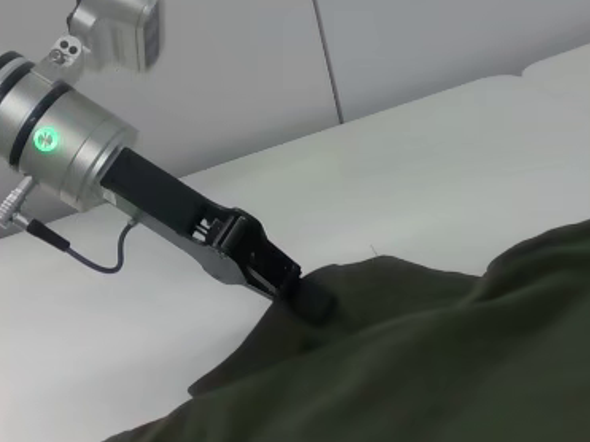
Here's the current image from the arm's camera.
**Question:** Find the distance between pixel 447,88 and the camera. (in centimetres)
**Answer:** The depth is 90.9 centimetres.

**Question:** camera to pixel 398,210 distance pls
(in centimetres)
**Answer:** About 69.9 centimetres from the camera.

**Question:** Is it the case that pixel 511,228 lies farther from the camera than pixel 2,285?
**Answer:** Nope.

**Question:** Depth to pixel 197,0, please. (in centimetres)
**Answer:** 81.3 centimetres or so.

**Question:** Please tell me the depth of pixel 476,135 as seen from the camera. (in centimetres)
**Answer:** Approximately 78.5 centimetres.

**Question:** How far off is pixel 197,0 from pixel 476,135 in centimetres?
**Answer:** Best guess: 26.1 centimetres.

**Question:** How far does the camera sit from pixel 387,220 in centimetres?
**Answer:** That's 69.0 centimetres.

